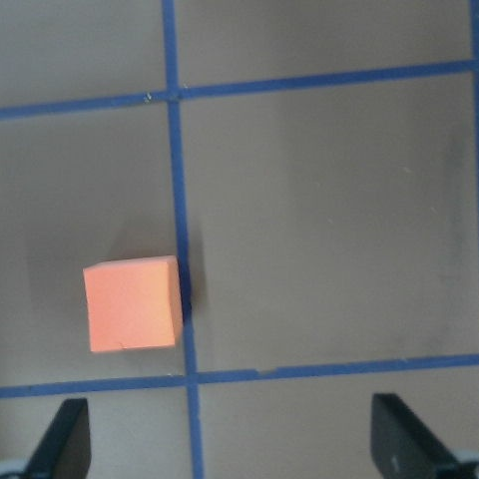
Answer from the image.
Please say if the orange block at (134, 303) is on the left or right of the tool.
Left for the orange block at (134, 303).
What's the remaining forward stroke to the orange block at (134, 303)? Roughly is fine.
Still 16 centimetres.
